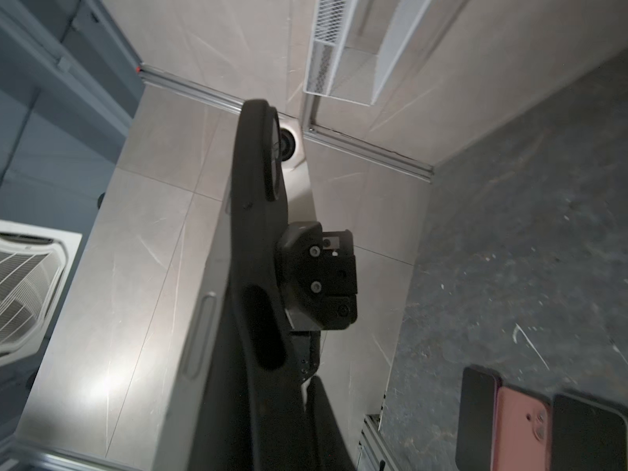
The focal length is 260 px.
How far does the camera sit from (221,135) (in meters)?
0.815

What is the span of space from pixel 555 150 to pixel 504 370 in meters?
0.330

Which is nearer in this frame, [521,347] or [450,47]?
[521,347]

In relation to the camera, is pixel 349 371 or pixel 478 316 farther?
pixel 349 371

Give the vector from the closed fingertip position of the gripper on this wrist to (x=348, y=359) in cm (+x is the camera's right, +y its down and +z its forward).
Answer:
(10.7, 30.0, 70.5)

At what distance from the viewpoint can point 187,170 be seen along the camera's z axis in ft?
2.593

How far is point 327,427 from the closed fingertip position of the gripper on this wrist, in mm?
29

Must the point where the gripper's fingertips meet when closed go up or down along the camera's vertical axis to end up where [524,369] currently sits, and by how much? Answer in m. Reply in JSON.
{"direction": "down", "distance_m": 0.124}

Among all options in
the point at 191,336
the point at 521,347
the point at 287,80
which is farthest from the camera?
the point at 287,80

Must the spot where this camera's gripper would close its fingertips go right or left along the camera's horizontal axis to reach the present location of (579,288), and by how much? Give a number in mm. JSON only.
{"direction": "right", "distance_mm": 336}

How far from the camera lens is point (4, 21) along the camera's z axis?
156.5cm

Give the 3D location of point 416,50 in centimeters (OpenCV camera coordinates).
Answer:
(18.8, -32.2, 50.0)

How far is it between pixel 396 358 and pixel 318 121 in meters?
0.676

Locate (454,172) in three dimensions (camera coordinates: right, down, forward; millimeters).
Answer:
(358, -152, 698)

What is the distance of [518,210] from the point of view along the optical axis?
471 millimetres

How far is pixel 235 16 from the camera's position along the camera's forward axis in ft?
1.730

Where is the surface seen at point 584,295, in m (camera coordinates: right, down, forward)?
(0.328, 0.068, 0.340)

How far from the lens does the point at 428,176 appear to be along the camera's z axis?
0.867 meters

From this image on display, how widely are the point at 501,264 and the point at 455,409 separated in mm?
252

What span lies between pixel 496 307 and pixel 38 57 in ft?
9.722

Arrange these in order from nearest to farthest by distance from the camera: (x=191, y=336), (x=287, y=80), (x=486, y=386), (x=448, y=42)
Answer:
(x=191, y=336)
(x=486, y=386)
(x=448, y=42)
(x=287, y=80)

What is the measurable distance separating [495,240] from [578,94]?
23.4cm

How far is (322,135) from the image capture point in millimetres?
835

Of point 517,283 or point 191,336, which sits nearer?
point 191,336

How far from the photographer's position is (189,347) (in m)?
0.064

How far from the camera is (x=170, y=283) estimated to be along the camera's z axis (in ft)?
2.467

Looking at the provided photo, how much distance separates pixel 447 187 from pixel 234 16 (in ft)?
2.022
